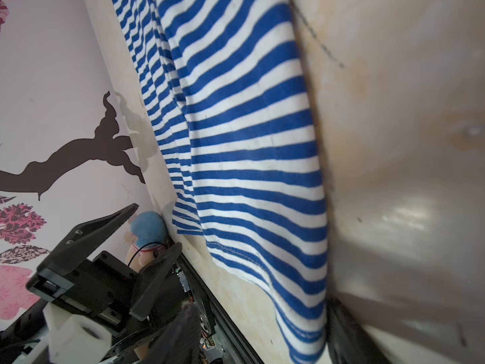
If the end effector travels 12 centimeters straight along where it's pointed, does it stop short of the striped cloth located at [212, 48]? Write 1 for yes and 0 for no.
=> 0
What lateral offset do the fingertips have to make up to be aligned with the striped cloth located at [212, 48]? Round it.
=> 0.02 meters left
